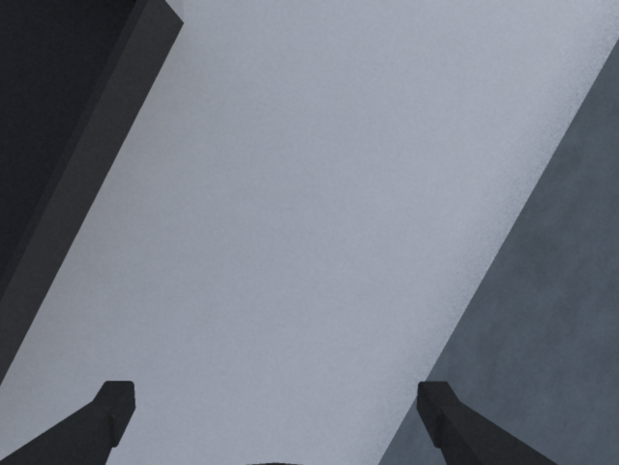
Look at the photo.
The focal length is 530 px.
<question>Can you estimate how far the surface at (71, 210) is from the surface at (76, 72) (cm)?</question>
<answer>5.9 cm.</answer>
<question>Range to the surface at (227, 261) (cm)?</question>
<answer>23.2 cm.</answer>
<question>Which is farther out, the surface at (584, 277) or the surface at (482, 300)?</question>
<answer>The surface at (482, 300).</answer>
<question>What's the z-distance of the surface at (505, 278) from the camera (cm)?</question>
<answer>76.3 cm.</answer>
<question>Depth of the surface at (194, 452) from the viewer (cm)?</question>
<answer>24.8 cm.</answer>
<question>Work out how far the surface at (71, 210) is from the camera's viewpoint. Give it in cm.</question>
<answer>20.0 cm.</answer>
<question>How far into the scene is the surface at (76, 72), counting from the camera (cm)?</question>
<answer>21.1 cm.</answer>
